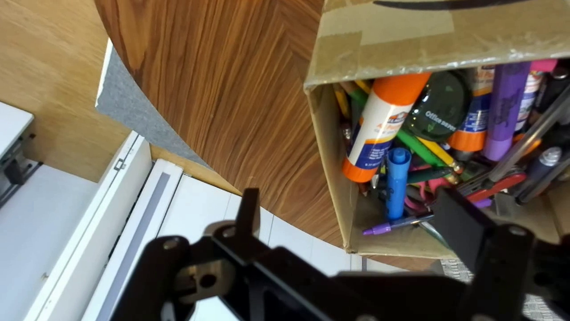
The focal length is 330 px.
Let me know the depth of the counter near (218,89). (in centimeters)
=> Looks like 33.2 centimeters.
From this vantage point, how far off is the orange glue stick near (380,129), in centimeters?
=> Maybe 20.9 centimeters.
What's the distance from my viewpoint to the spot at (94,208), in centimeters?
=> Depth: 161.0 centimeters.
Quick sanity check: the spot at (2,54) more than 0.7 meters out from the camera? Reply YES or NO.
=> YES.
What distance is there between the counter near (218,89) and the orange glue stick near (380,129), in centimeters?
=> 18.6 centimeters
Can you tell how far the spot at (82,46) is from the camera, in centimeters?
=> Close to 140.1 centimeters.
